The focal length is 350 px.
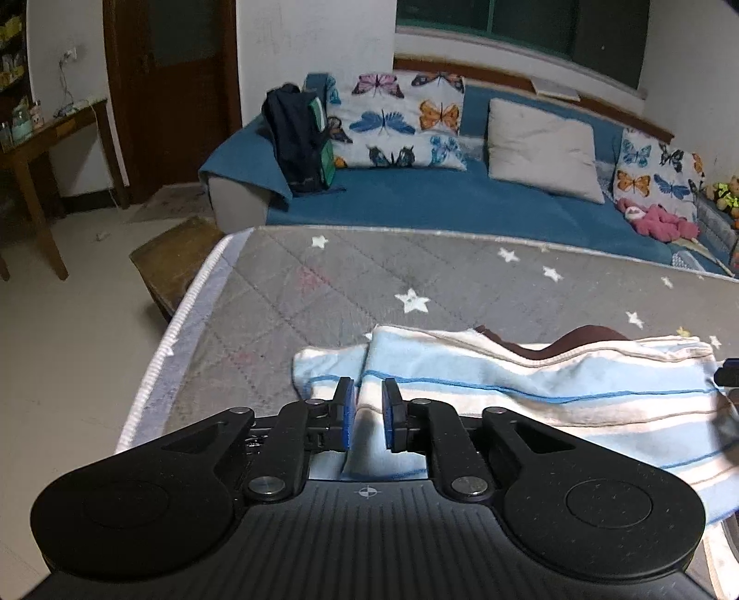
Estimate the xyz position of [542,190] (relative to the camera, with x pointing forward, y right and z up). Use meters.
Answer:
(1.304, 0.746, 0.492)

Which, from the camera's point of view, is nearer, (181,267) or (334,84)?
(181,267)

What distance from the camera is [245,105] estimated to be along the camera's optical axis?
1.482 metres

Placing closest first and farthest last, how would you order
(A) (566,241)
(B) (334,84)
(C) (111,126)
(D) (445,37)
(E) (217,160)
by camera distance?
(E) (217,160) → (A) (566,241) → (B) (334,84) → (C) (111,126) → (D) (445,37)

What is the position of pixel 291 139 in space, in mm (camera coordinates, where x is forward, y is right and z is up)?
(956, -239, 506)

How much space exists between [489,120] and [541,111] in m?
0.272

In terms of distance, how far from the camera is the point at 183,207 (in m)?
1.745

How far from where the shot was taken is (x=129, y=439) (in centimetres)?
18.1

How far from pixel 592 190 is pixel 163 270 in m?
1.705

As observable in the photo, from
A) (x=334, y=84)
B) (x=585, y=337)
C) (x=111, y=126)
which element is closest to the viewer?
(x=585, y=337)

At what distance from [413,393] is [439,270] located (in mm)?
158

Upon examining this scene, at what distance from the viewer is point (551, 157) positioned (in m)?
1.312

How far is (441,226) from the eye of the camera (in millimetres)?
1000

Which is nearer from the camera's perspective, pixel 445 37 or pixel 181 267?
pixel 181 267

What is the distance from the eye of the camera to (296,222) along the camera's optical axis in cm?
97.7

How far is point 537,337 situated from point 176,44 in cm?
224.1

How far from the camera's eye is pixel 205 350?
0.801 ft

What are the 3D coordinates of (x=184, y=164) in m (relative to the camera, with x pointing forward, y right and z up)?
(1.849, -1.183, 0.899)

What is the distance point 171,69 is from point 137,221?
94.7 centimetres

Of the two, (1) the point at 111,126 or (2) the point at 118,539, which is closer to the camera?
(2) the point at 118,539

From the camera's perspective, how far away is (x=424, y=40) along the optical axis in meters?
1.640

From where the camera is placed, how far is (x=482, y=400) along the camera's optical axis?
198mm

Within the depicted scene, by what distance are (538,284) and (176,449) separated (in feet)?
1.104
